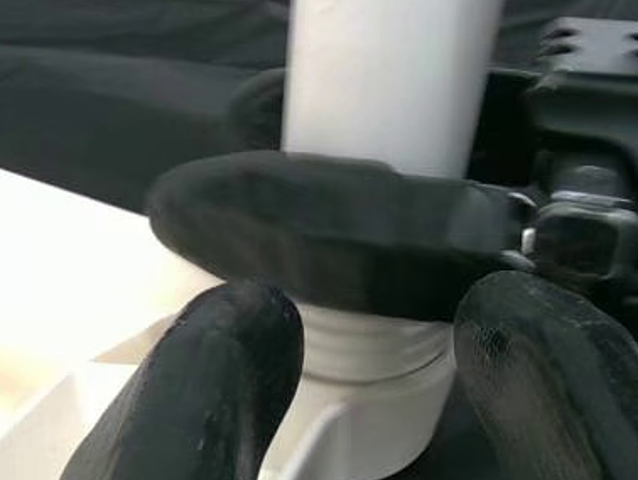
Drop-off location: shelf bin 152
Which lies at a shorter distance from the camera: the point at [584, 54] or the point at [130, 105]?
Answer:
the point at [584, 54]
How far does the point at [318, 425] lie from the point of view of this shot? Roughly is fine. Don't use digits.
Answer:
fifteen centimetres
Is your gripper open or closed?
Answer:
It is partly closed, with its fingers around a white object.
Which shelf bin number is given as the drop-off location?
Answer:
Bin 152
From this vantage point, how far off is the point at [404, 7]? Roughly is fine. Don't use digits.
Answer:
twelve centimetres
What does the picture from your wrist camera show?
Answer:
Black robotic fingers are around a white cylindrical object, with dark fabric behind it and a bright white surface to the left.
